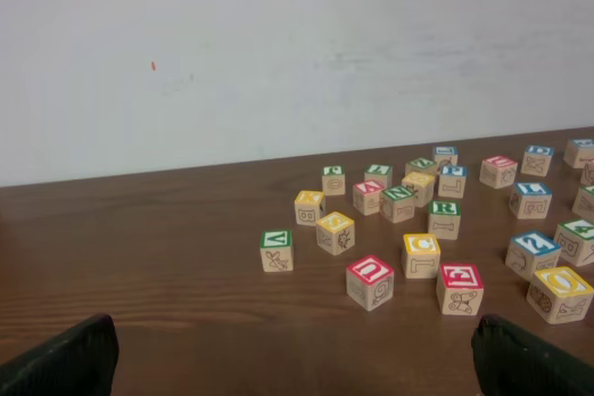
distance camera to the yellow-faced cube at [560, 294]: 0.273m.
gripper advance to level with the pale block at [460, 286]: 0.162m.
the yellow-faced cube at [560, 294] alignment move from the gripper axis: Right: 0.201m, down: 0.108m.
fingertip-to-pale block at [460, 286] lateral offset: Right: 0.133m.
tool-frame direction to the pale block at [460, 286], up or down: Down.
